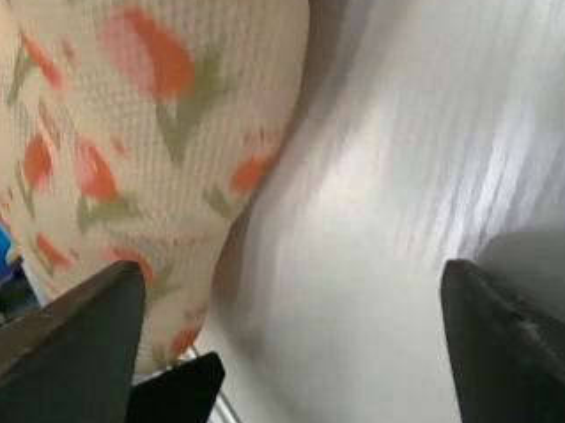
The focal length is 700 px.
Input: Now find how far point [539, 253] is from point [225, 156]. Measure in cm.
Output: 7.6
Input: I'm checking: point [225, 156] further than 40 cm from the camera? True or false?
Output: False.
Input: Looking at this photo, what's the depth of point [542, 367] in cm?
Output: 9.0
